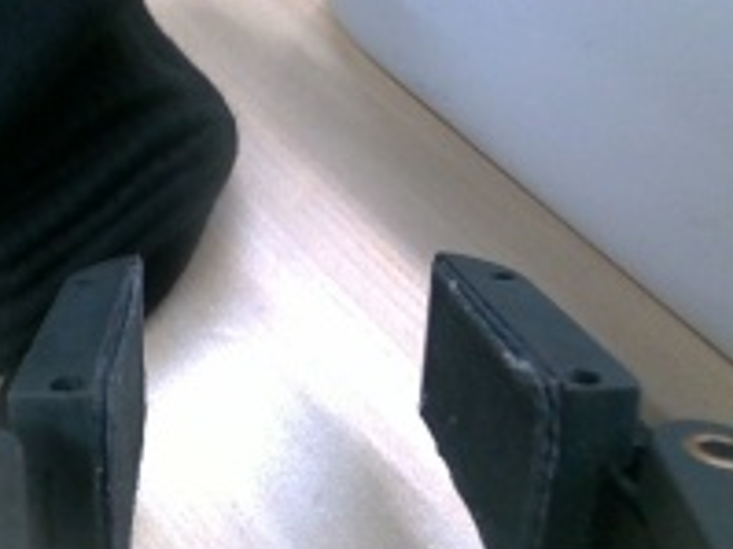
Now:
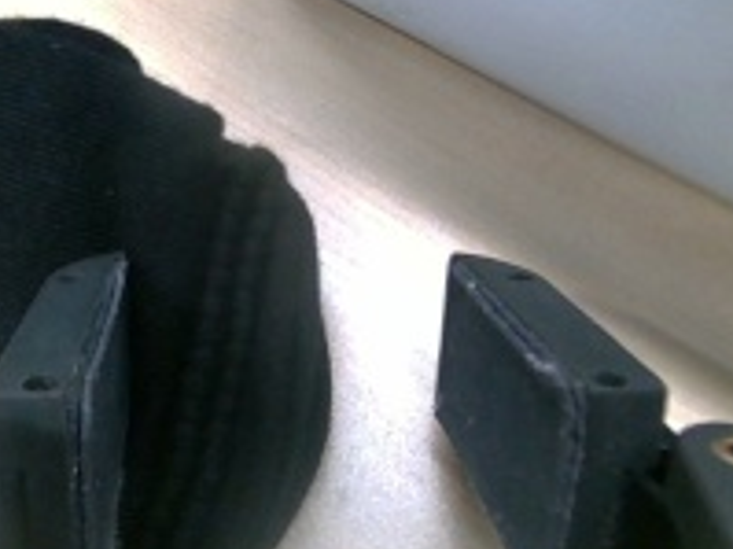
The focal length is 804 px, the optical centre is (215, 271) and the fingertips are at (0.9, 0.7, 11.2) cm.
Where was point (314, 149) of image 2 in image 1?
[338, 195]
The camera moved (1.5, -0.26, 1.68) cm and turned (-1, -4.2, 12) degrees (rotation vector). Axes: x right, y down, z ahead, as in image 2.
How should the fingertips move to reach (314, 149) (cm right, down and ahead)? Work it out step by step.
In image 1: (338, 195)
Lens distortion: small
Corrected for the turn = (338, 195) rotated by (1, 4.2, -12) degrees = (379, 149)
Shift in x = 379 - 314 = 65 px
Pixels from centre = 379 - 215 = 164 px
Depth = (focal length · move right - pixels from centre · move ahead) / shift = (804 · 1.5 - 164 · 1.68) / 65 = (1206 - 275.52) / 65 = 930.48 / 65 = 14.3 cm
Right of the camera = (x - centre x) · depth / focal length = (314 - 215) · 14.3 / 804 = 1.8 cm
Down from the camera = (y - centre y) · depth / focal length = (149 - 271) · 14.3 / 804 = -2.2 cm
From the fingertips = (right, down, depth) - fingertips = (1.8, -2.2, 14.3) - (0.9, 0.7, 11.2) = (0.9, -2.9, 3.1) cm
If I closed now, would that point be between the fingertips? no
